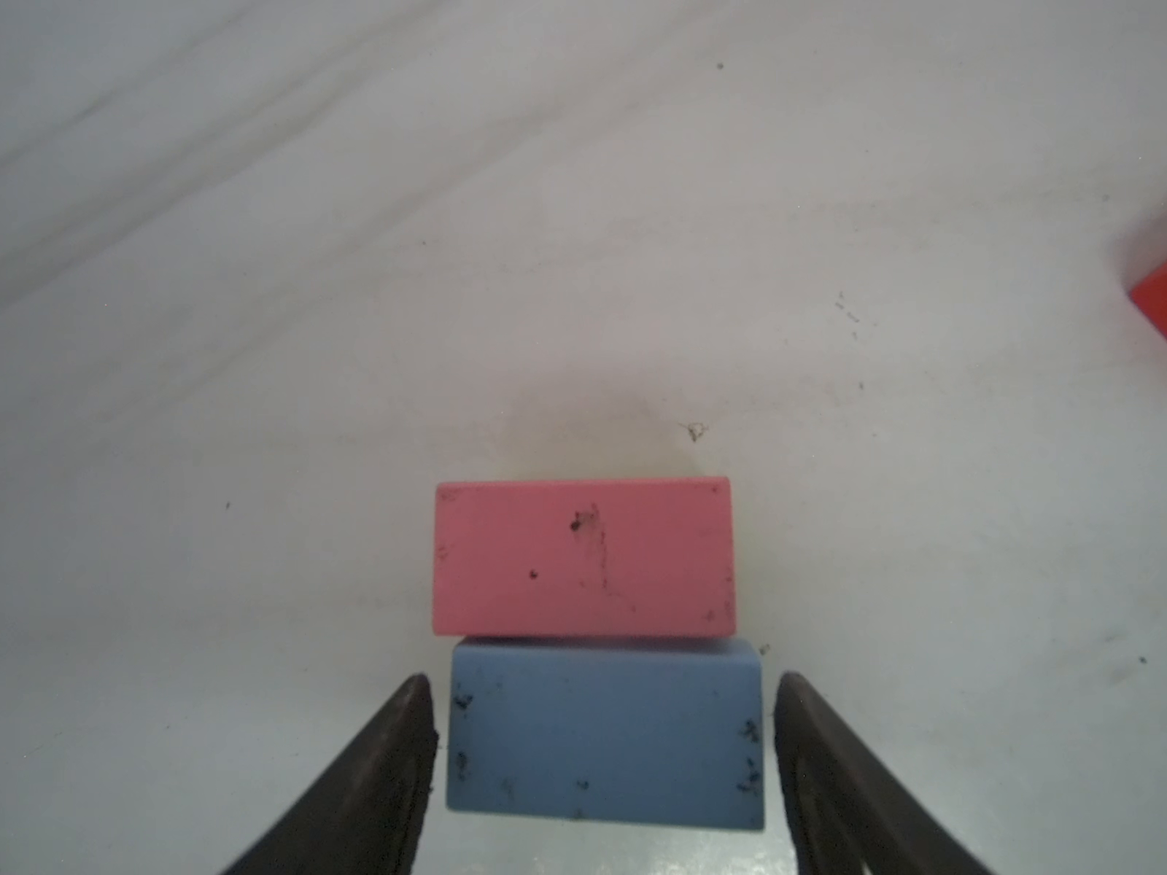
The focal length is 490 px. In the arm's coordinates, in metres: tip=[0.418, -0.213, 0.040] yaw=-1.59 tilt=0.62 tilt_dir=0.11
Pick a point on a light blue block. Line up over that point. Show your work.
Light blue block: pixel (604, 739)
Spot straight below the gripper: (602, 706)
Error right in the image ≈ 0.000 m
Error up in the image ≈ -0.006 m
Image right, in the arm's axes = (cos(yaw), sin(yaw)) = (cos(-1.59), sin(-1.59)) = (-0.019, -1.000)
Image up, in the arm's axes = (-sin(yaw), cos(yaw)) = (1.000, -0.019)
Move = error right · image right + error up · image up = 0.000 · (-0.019, -1.000) + (-0.006) · (1.000, -0.019) = (-0.006, 0.000) m
Goal = tip + move = (0.418, -0.213) + (-0.006, 0.000) = (0.412, -0.213) m
Distance to move = √((-0.006)² + 0.000²) = 0.006 m
Lined up to begin with (within 0.02 m)? 0.006 < 0.02, so yes
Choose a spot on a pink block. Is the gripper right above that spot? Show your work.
Pink block: pixel (583, 557)
Spot straight below the gripper: (602, 706)
Error right in the image ≈ -0.003 m
Error up in the image ≈ 0.026 m
Image right, in the arm's axes = (cos(yaw), sin(yaw)) = (cos(-1.59), sin(-1.59)) = (-0.019, -1.000)
Image up, in the arm's axes = (-sin(yaw), cos(yaw)) = (1.000, -0.019)
Move = error right · image right + error up · image up = -0.003 · (-0.019, -1.000) + 0.026 · (1.000, -0.019) = (0.026, 0.003) m
Goal = tip + move = (0.418, -0.213) + (0.026, 0.003) = (0.444, -0.210) m
Distance to move = √(0.026² + 0.003²) = 0.026 m
Lined up (within 0.02 m)? 0.026 ≥ 0.02, so no
